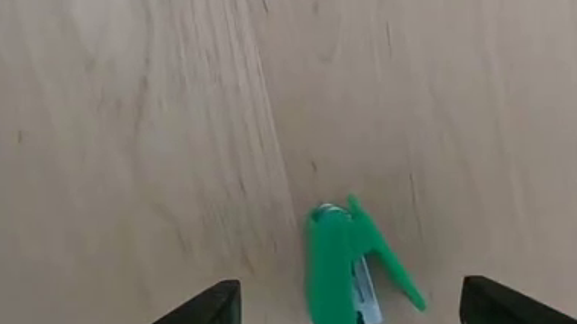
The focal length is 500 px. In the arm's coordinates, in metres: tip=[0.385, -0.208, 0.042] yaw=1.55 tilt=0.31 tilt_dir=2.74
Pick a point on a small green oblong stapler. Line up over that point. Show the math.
Small green oblong stapler: pixel (346, 238)
Going straight down, the gripper lands at: (330, 275)
Gap right in the picture ≈ 0.005 m
Gap up in the picture ≈ 0.010 m
Picture right, in the arm's axes = (cos(yaw), sin(yaw)) = (cos(1.55), sin(1.55)) = (0.021, 1.000)
Picture up, in the arm's axes = (-sin(yaw), cos(yaw)) = (-1.000, 0.021)
Move = gap right × picture right + gap up × picture up = 0.005 × (0.021, 1.000) + 0.010 × (-1.000, 0.021) = (-0.010, 0.005) m
New position = tip + move = (0.385, -0.208) + (-0.010, 0.005) = (0.375, -0.203) m
Distance to move = √((-0.010)² + 0.005²) = 0.011 m
Lined up before moving (within 0.02 m)? 0.011 < 0.02, so yes
